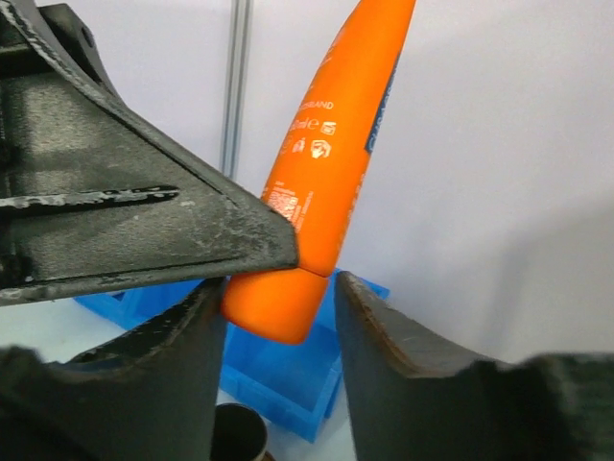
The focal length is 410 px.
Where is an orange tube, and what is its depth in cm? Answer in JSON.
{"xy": [271, 302], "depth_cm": 11.2}
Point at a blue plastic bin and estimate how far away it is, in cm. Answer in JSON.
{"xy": [282, 378], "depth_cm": 58.2}
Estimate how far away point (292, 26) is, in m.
0.773
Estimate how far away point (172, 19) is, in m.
0.738
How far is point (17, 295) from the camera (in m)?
0.094
